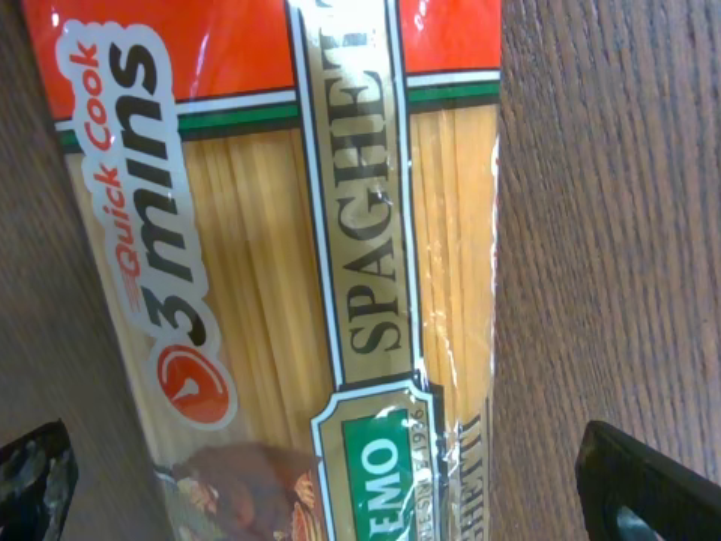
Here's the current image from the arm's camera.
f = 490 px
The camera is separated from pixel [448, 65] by 0.080 m.
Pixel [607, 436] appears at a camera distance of 0.084 m.
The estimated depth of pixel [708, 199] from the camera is 0.104 m.
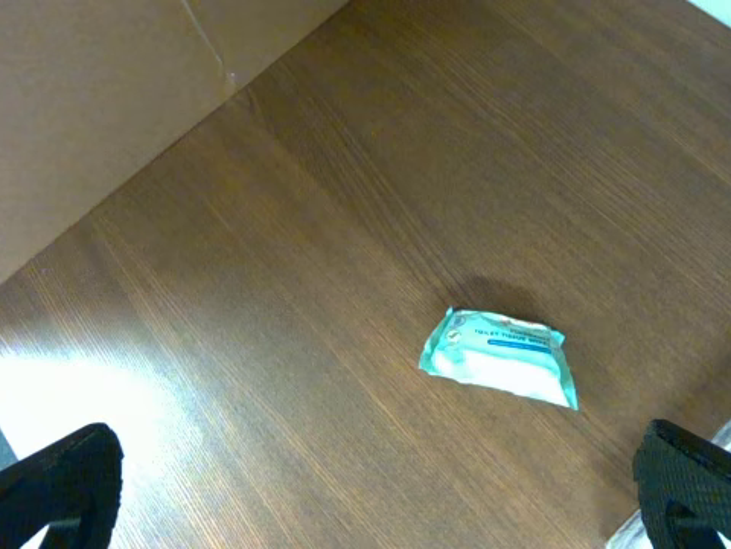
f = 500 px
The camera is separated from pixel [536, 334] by 0.394 m.
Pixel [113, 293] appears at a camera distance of 0.507 m.
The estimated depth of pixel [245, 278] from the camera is 0.489 m.
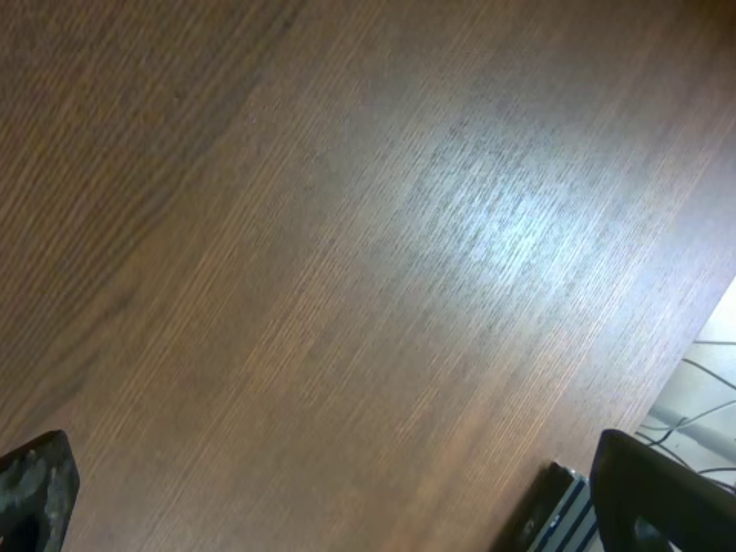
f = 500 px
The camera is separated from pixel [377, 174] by 0.272 m.
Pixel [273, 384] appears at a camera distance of 0.279 m.
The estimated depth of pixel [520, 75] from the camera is 0.291 m.
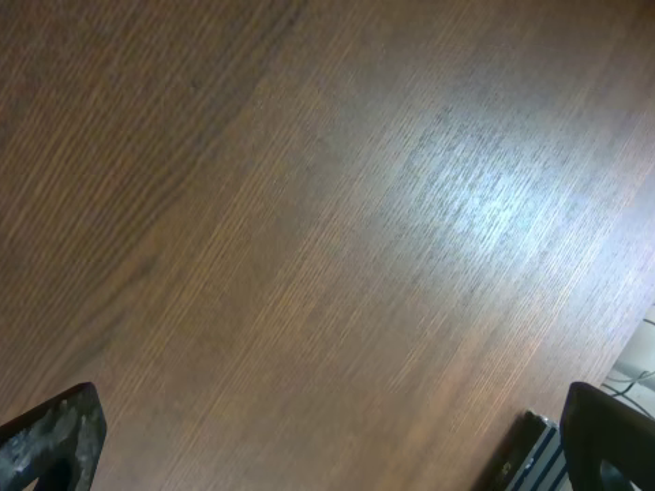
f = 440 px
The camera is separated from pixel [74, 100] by 0.218 m.
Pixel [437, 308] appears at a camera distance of 0.314 m.
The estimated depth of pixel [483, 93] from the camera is 0.284 m.
